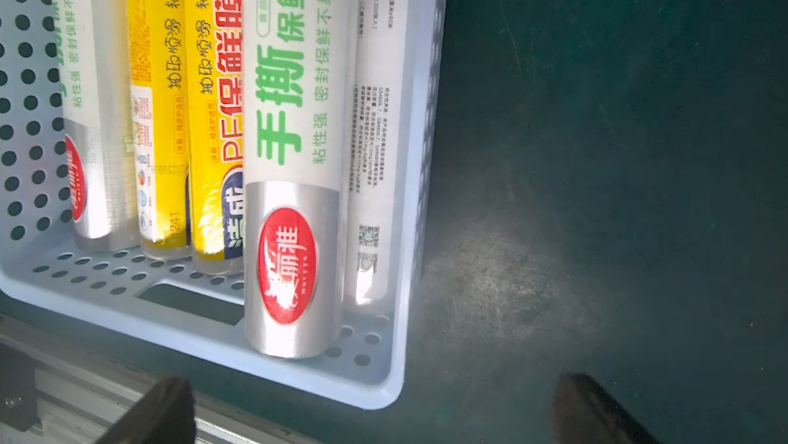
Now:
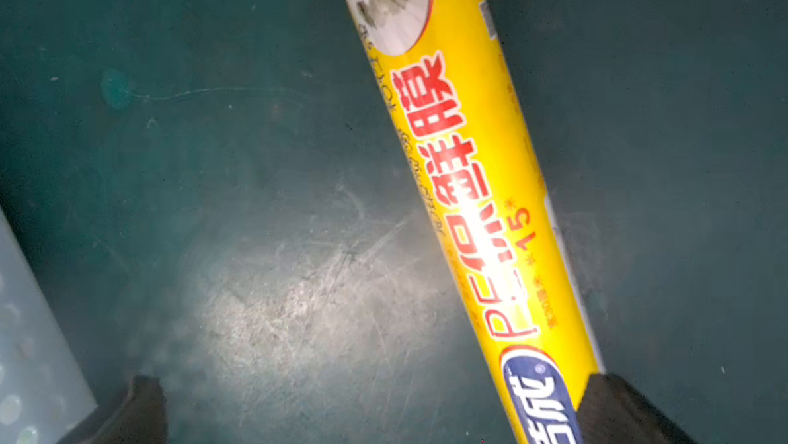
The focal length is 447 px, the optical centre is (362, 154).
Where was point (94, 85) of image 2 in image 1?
out of view
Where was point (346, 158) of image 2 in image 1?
[783, 34]
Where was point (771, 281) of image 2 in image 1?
out of view
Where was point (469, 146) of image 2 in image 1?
out of view
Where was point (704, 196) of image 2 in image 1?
out of view
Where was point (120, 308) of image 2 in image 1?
[493, 93]
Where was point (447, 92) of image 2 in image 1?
out of view
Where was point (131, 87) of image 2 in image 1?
out of view
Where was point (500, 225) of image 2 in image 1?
out of view
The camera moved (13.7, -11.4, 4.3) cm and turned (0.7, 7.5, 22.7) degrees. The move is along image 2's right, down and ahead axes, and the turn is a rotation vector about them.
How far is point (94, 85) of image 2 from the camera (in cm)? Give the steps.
Same point in image 1: out of view, so can't triangulate
Depth by eye ≈ 18.4 cm
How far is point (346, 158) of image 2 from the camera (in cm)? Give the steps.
Same point in image 1: (783, 34)
Lens distortion: small, but non-square pixels can throw off triangulation
Depth by eye ≈ 18.2 cm
